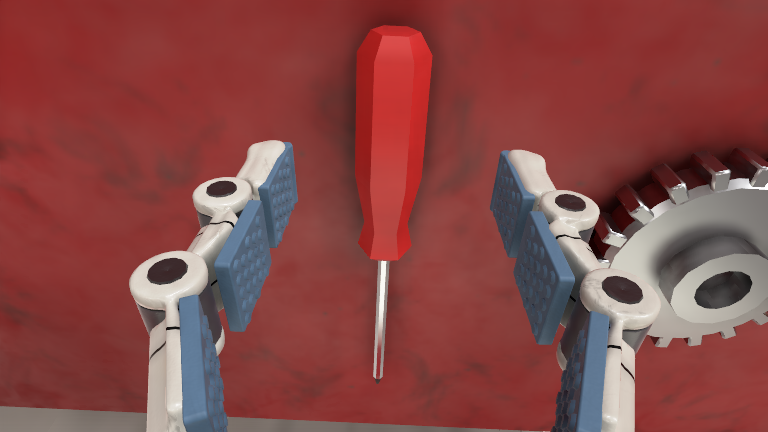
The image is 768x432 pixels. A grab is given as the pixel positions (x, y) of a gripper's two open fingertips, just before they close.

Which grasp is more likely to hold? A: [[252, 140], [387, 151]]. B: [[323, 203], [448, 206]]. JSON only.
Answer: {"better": "B", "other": "finger_hits_object"}

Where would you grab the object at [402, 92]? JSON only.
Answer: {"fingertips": [[331, 144], [447, 149]]}

